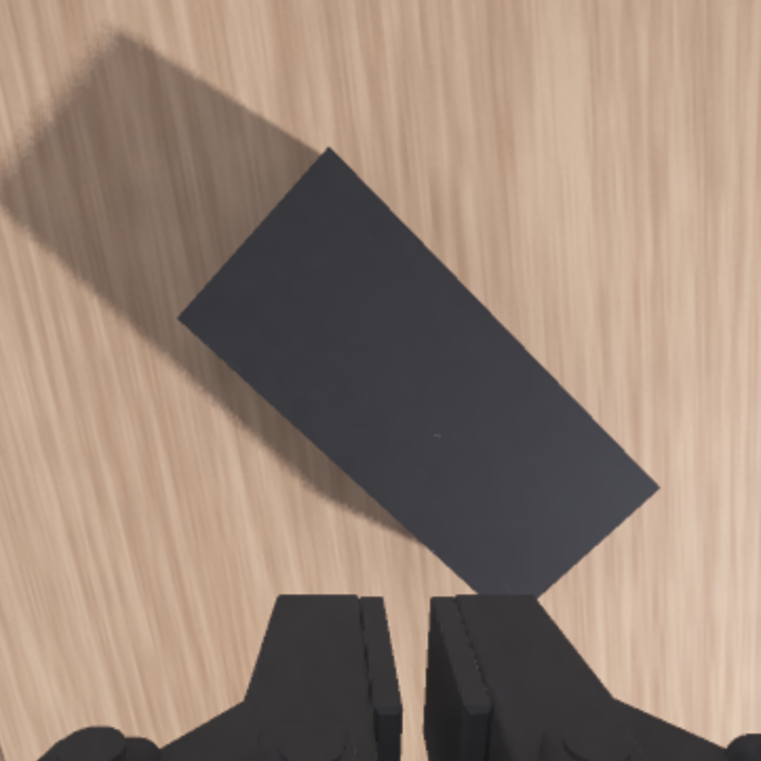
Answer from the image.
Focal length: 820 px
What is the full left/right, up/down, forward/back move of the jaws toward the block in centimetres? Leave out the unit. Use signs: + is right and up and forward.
0.8, 1.7, 6.0

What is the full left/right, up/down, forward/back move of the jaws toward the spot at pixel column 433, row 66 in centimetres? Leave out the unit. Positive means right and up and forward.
1.2, 7.0, 8.4

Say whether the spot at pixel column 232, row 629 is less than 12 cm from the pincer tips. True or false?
true

